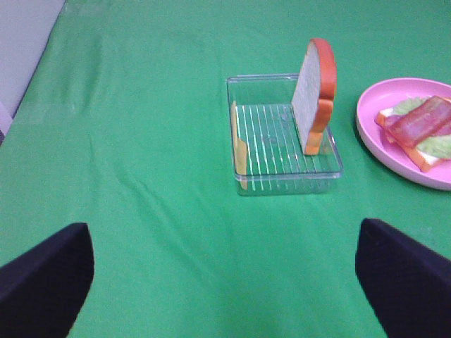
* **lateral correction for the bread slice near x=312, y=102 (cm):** right 12
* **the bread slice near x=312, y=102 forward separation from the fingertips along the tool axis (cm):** 34
